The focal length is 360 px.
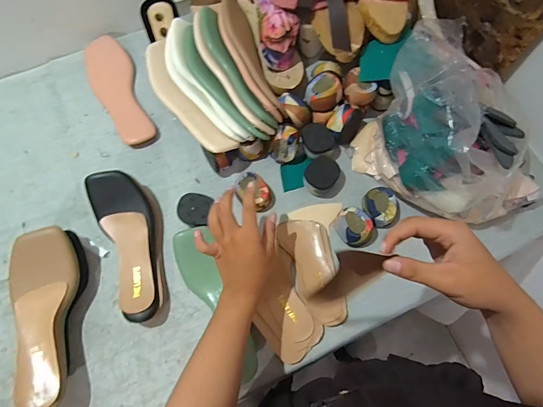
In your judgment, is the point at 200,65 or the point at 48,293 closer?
the point at 48,293

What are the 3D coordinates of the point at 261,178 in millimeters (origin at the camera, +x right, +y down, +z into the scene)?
(-15, -39, 579)

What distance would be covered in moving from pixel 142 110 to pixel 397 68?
442mm

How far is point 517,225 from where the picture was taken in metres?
0.581

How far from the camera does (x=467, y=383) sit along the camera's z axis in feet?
1.335

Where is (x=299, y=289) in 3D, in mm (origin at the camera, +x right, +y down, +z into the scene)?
(44, 131, 536)

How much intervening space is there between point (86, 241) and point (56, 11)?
0.393 m

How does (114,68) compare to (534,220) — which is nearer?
(534,220)

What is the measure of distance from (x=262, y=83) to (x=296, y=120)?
84 mm

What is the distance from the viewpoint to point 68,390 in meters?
0.503

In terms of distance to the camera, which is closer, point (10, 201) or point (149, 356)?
point (149, 356)

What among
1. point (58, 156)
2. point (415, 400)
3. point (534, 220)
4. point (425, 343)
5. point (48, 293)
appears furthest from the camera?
point (425, 343)

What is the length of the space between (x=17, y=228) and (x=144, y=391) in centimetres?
33.5

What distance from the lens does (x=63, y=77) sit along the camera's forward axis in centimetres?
67.9

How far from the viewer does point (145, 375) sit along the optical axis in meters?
0.512

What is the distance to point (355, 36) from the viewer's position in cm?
58.5

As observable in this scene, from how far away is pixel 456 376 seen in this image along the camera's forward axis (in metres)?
0.422

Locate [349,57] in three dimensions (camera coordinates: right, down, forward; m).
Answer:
(0.130, -0.242, 0.592)

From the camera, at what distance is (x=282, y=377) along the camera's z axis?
0.505 meters

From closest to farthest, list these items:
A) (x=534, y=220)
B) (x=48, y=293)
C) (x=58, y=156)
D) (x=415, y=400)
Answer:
(x=415, y=400) < (x=48, y=293) < (x=534, y=220) < (x=58, y=156)

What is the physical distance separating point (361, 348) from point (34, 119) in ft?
3.797

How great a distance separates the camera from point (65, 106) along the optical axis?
665mm

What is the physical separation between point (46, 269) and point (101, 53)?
40.7 centimetres
